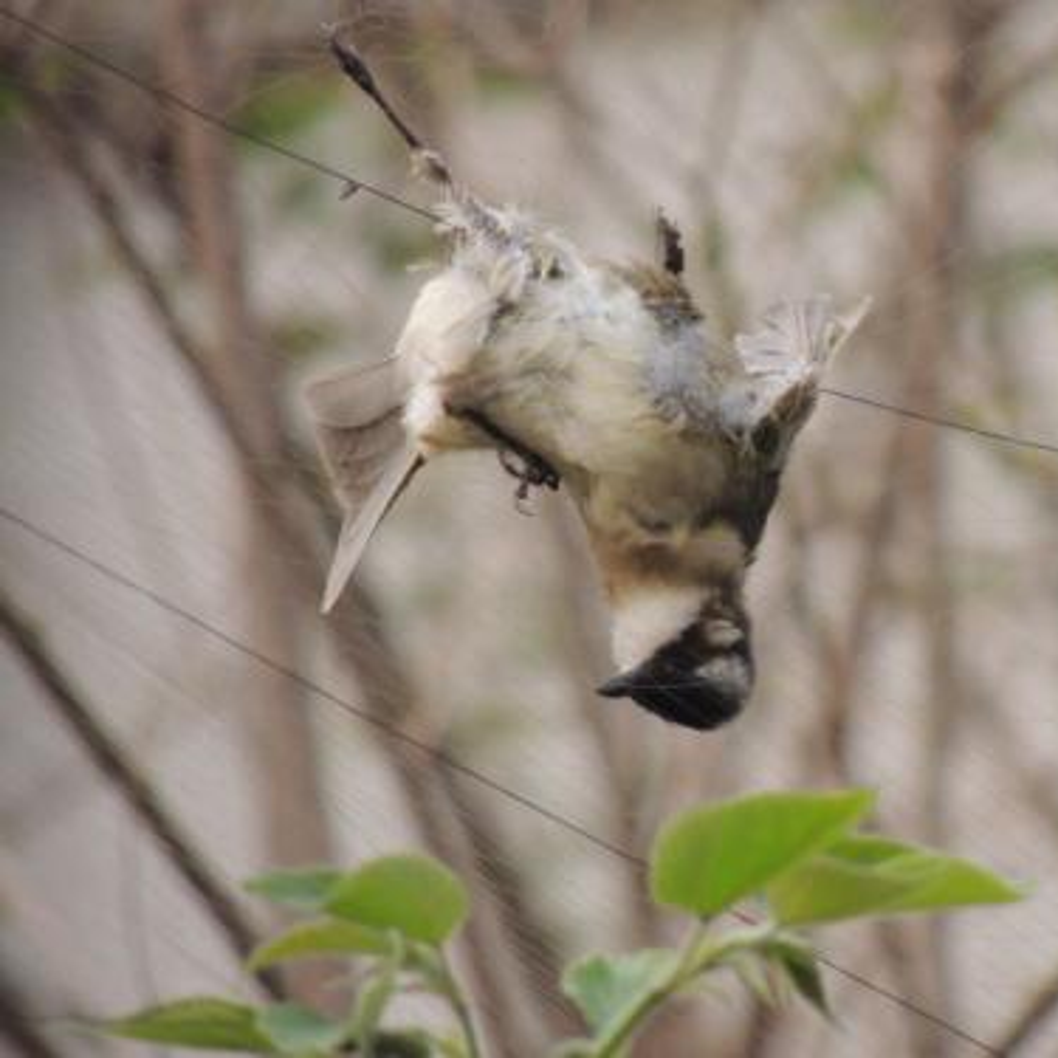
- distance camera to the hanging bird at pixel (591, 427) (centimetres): 57.9
